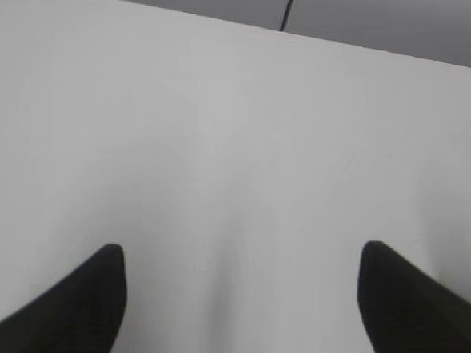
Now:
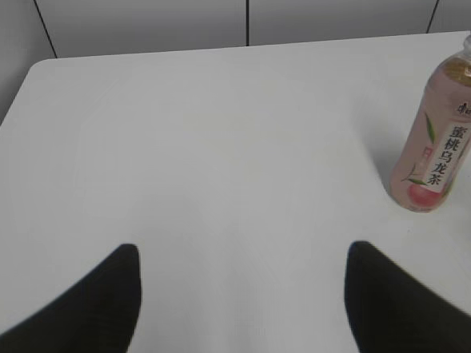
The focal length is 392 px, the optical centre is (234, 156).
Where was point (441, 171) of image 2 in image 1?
out of view
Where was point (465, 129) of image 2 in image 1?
out of view
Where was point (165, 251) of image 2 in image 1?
out of view
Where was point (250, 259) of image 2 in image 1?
out of view
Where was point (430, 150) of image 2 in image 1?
out of view
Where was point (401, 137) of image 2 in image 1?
out of view
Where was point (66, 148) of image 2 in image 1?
out of view
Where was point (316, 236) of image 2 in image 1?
out of view
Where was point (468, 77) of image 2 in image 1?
out of view
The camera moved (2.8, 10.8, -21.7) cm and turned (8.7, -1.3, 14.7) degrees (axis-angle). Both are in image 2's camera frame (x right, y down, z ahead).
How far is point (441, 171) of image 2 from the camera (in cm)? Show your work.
Match in image 1: out of view, so can't triangulate
Estimated depth: about 41.2 cm
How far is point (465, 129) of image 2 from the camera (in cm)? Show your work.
Match in image 1: out of view, so can't triangulate
Estimated depth: about 37.6 cm
